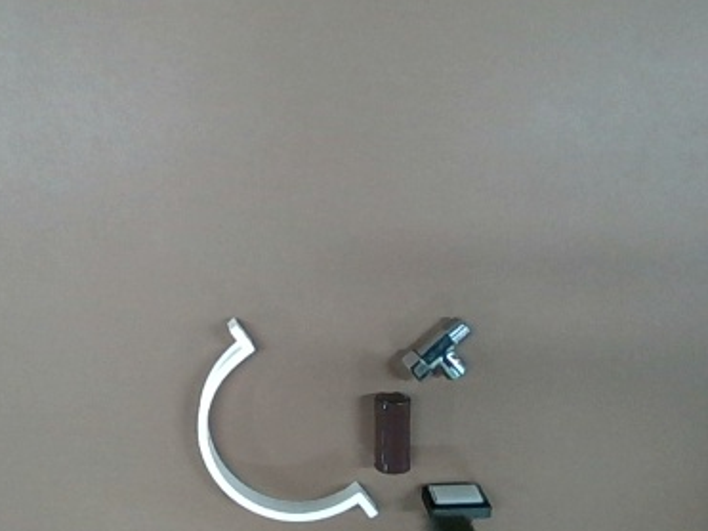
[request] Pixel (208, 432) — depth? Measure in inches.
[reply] 23.1 in.
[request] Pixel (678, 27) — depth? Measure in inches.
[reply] 24.5 in.
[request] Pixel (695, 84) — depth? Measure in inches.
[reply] 24.8 in.
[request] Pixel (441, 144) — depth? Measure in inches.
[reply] 23.8 in.
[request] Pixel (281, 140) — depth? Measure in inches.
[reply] 22.9 in.
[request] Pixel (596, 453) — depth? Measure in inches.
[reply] 26.0 in.
